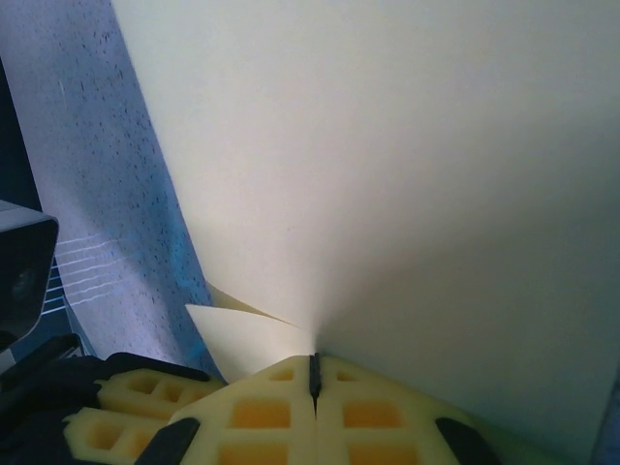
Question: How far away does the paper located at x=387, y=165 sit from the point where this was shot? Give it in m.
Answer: approximately 0.063 m

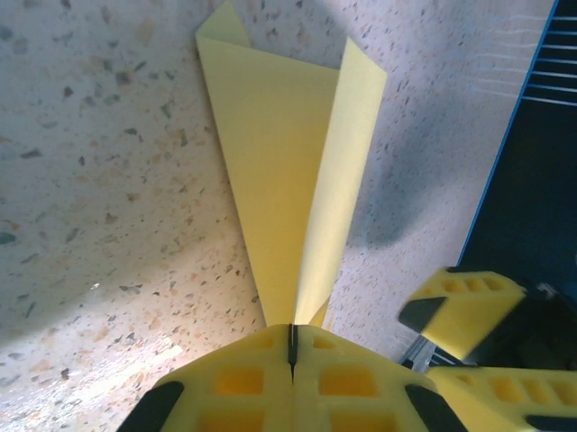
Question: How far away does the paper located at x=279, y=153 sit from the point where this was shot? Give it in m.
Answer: approximately 0.124 m

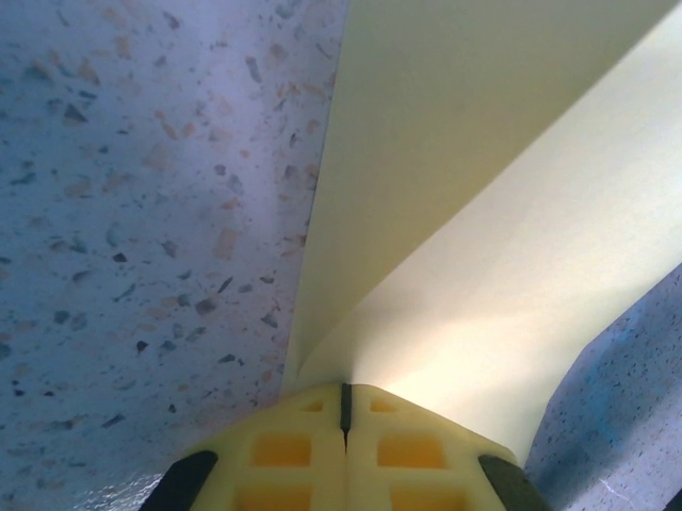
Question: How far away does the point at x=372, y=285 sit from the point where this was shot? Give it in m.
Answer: approximately 0.086 m

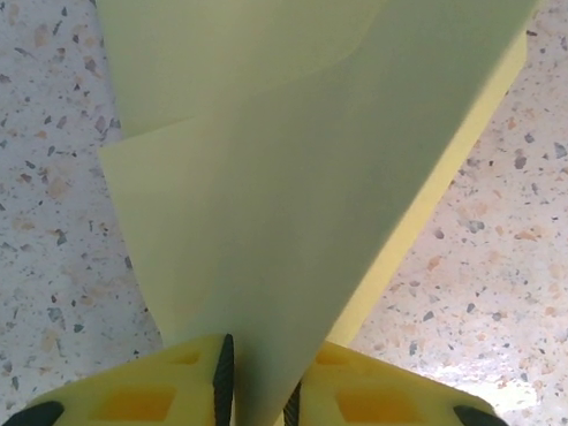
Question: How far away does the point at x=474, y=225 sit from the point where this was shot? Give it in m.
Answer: approximately 0.108 m

